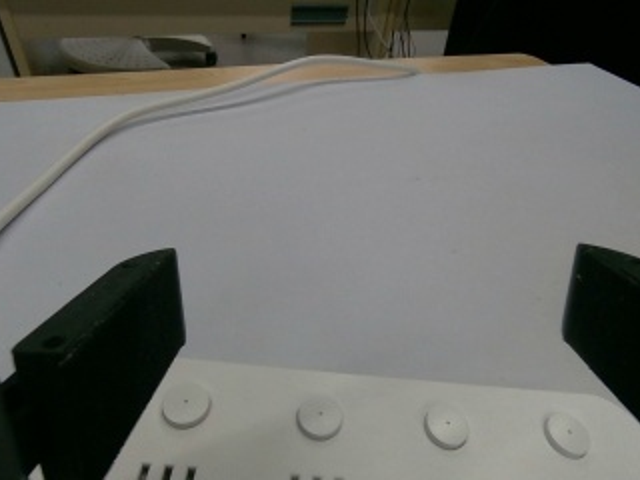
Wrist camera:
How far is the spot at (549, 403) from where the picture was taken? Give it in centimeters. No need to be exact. 15
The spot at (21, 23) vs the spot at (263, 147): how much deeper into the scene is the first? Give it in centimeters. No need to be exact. 80
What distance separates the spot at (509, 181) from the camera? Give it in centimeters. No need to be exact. 32
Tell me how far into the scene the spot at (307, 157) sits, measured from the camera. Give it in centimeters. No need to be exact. 31
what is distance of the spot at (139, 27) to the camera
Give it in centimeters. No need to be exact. 123
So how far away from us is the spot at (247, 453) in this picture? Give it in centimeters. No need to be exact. 13
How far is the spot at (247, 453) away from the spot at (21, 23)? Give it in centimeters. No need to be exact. 138
